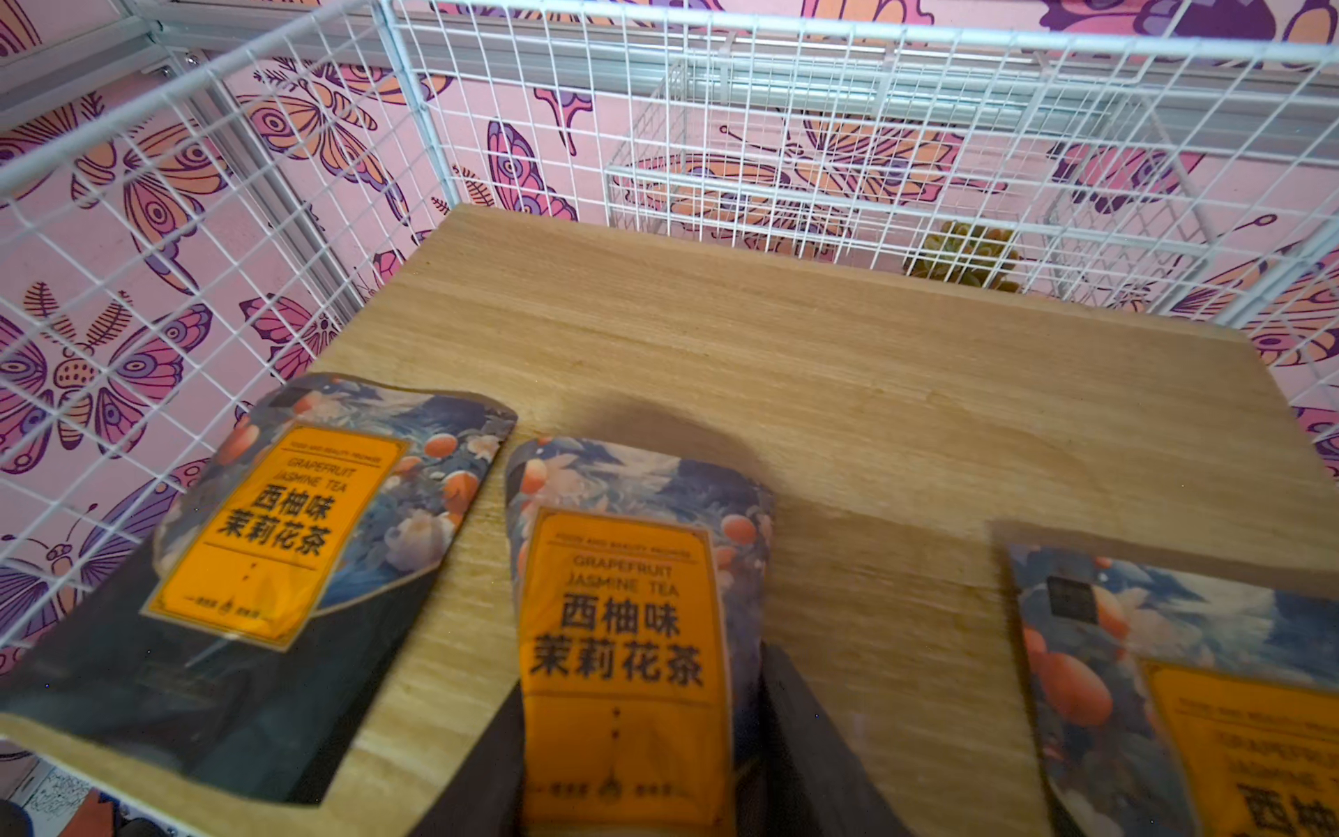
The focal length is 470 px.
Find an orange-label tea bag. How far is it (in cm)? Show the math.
Location: (625, 687)
Edge pixels: (521, 672), (726, 667)
Size in pixels = sqrt((726 - 521)**2 + (672 - 667)**2) = 205 px
Actual size ~ 3.2 cm
Distance = focal length * actual size / size in pixels = 470 * 3.2 / 205 = 7.3 cm
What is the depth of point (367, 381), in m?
0.147
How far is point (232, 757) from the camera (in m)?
0.088
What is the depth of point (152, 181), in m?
0.479
